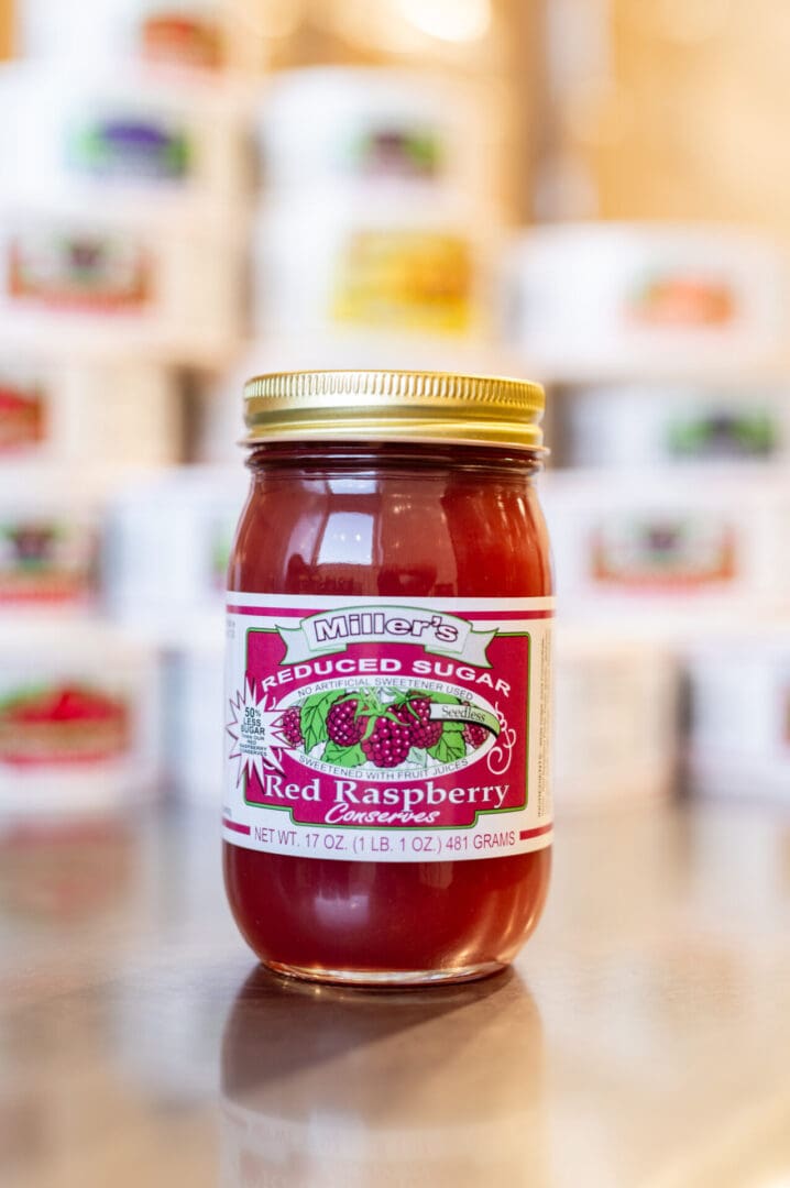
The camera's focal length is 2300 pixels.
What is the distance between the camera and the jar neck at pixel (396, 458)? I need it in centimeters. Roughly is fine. 51 cm
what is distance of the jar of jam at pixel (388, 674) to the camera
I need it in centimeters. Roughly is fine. 51 cm
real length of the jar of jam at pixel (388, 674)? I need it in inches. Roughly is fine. 5 in
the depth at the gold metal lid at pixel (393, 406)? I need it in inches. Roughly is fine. 20 in
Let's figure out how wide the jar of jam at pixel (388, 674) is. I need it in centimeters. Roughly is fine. 7 cm
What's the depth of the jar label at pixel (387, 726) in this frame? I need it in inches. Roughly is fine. 20 in
